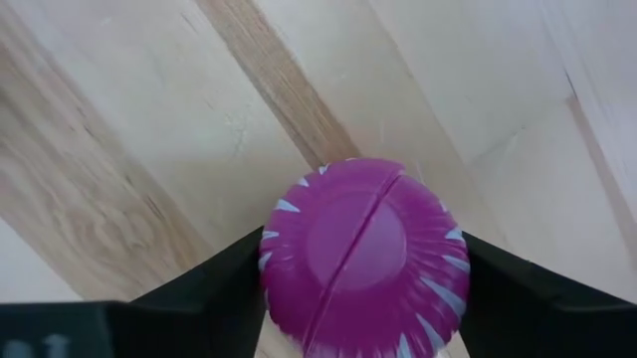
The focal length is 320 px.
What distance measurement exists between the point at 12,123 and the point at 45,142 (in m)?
0.010

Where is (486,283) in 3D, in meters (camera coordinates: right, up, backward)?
(0.039, -0.024, -0.075)

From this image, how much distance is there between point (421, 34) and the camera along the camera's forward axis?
0.102 meters

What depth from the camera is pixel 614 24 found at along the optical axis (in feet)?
0.349

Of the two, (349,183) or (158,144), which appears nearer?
(349,183)

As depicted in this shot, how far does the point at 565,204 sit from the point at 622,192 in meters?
0.022

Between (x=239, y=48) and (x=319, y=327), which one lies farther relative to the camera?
(x=239, y=48)

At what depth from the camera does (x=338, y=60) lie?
0.101 meters

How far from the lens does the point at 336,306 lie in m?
0.068

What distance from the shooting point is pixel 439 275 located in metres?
0.070

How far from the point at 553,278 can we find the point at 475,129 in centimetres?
5.8

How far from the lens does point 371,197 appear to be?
0.241 ft

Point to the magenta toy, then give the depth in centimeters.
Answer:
(364, 261), 6.9 centimeters

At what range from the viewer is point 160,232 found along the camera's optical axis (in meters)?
0.107

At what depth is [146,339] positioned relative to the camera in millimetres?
43

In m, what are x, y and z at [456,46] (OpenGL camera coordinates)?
(0.043, 0.044, -0.103)

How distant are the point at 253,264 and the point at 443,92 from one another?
0.080m
